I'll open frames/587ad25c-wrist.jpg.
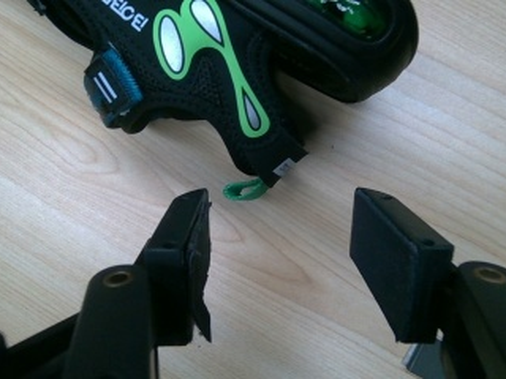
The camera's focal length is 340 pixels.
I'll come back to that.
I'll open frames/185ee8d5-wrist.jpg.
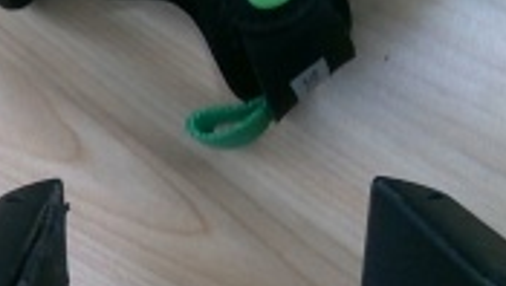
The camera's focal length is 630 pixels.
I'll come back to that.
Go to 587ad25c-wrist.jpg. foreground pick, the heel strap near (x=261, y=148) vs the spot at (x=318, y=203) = the heel strap near (x=261, y=148)
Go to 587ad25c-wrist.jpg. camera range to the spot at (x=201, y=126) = 180 mm
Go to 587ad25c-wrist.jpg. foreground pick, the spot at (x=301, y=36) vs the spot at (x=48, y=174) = the spot at (x=301, y=36)
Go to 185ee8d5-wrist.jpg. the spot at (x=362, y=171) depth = 170 mm
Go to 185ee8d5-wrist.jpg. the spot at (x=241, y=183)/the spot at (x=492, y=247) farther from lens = the spot at (x=241, y=183)
